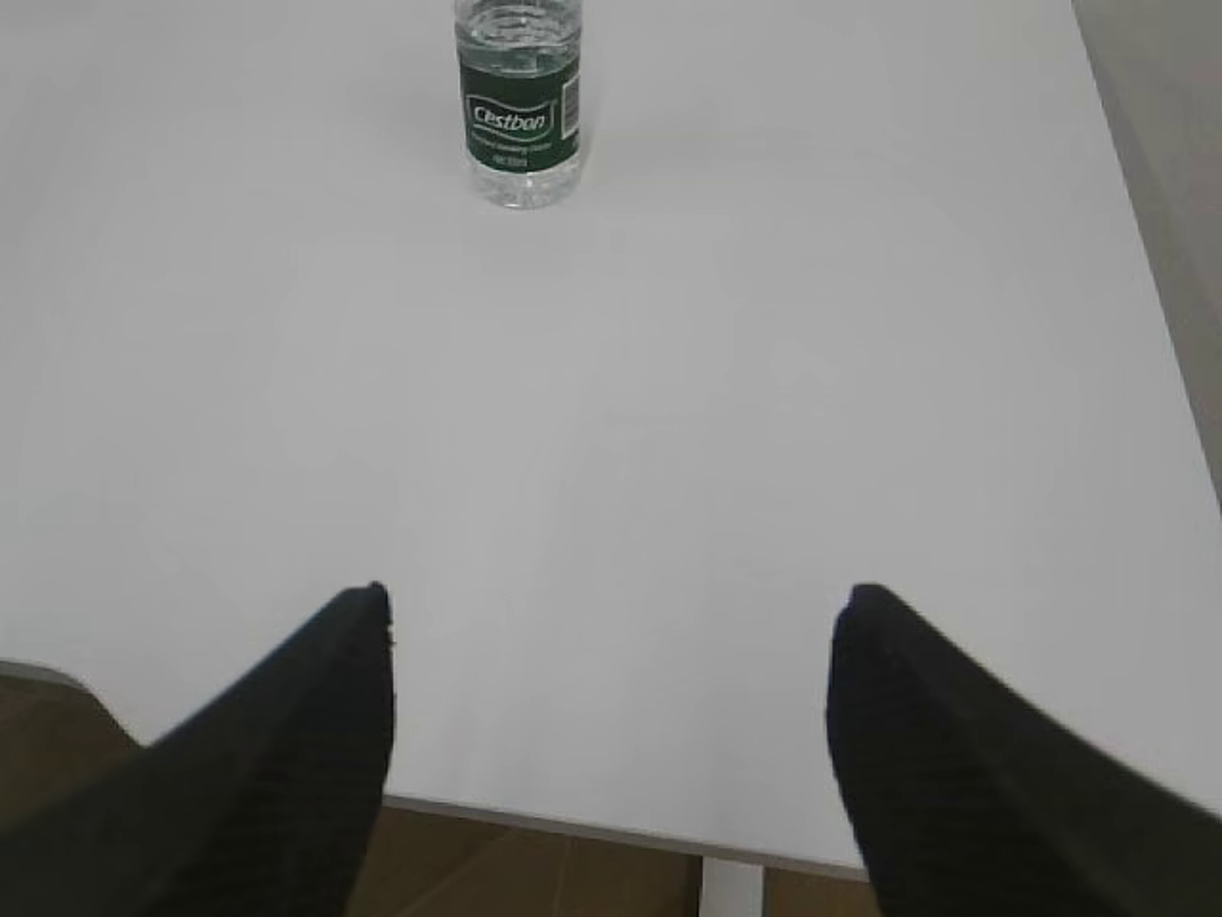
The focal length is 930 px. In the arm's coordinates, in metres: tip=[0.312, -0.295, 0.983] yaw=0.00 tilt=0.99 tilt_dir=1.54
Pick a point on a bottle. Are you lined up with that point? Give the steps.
Bottle: pixel (520, 102)
Where the gripper would land if it went straight down: (568, 863)
Offset right in the image ≈ -0.025 m
Offset up in the image ≈ 0.322 m
Image right, in the arm's axes = (cos(yaw), sin(yaw)) = (cos(0.00), sin(0.00)) = (1.000, 0.000)
Image up, in the arm's axes = (-sin(yaw), cos(yaw)) = (0.000, 1.000)
Move = offset right × image right + offset up × image up = -0.025 × (1.000, 0.000) + 0.322 × (0.000, 1.000) = (-0.025, 0.322) m
Target = tip + move = (0.312, -0.295) + (-0.025, 0.322) = (0.287, 0.027) m
Distance to move = √((-0.025)² + 0.322²) = 0.323 m
Lined up (within 0.02 m)? 0.323 ≥ 0.02, so no
